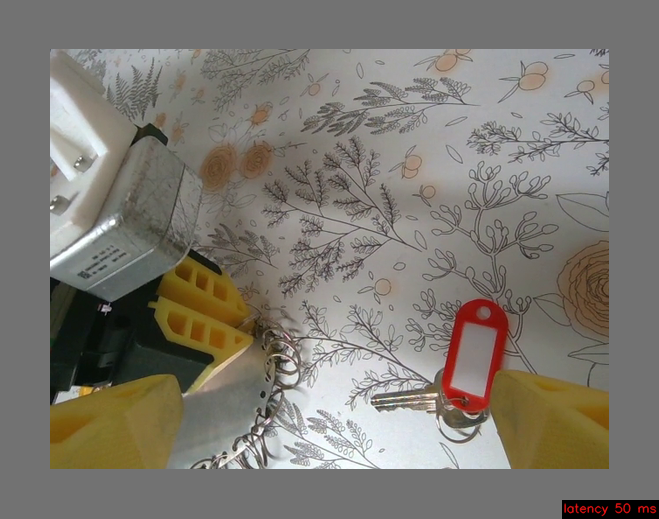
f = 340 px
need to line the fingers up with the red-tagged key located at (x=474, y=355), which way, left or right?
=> right
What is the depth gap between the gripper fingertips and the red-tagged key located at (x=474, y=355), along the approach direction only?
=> 4.8 cm
